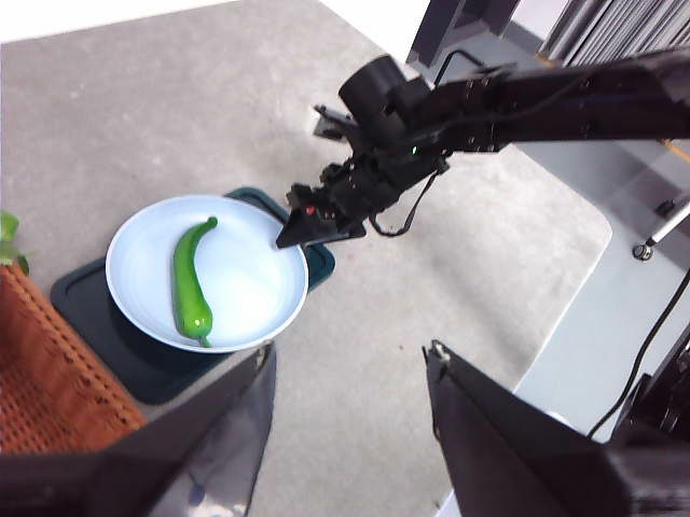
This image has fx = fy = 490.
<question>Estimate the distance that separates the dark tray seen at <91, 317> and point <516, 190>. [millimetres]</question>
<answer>659 mm.</answer>
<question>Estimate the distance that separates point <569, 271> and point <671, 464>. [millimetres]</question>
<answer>740 mm.</answer>
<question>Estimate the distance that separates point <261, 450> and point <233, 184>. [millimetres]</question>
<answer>589 mm.</answer>
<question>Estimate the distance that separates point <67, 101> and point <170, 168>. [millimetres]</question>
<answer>166 mm.</answer>
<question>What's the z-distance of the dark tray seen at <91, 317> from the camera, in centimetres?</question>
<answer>46.7 cm.</answer>
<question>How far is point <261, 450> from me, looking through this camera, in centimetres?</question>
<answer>7.9 cm.</answer>
